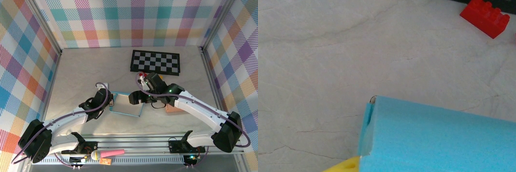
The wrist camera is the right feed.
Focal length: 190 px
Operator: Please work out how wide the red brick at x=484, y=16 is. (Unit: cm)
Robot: ~3.7 cm
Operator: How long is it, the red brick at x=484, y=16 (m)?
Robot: ~0.064 m
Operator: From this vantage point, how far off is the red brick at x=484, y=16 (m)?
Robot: ~0.273 m
